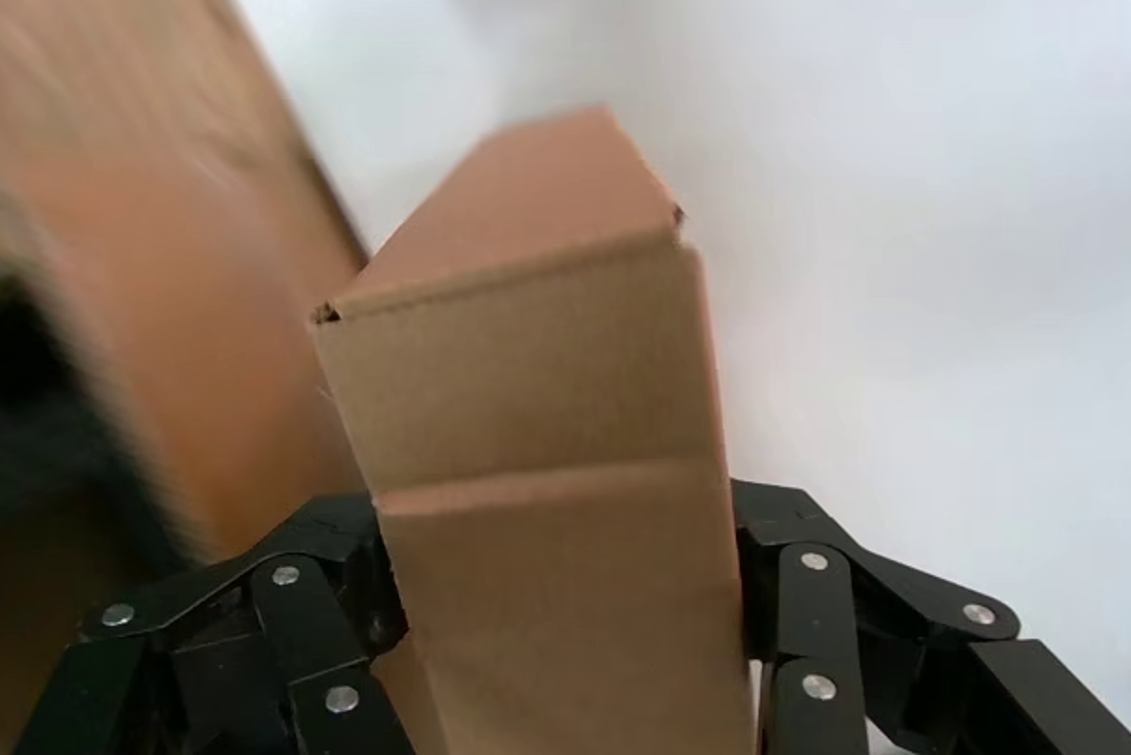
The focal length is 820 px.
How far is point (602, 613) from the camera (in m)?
0.13
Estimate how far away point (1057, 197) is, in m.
0.31
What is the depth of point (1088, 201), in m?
0.31
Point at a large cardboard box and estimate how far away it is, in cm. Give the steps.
Location: (543, 555)
Edges: (376, 505), (723, 456)
Apparent size = √((723 - 376)² + (505 - 456)²) = 350 px
Actual size ≈ 5.3 cm
Distance = focal length · actual size / apparent size = 820 · 5.3 / 350 = 12.4 cm
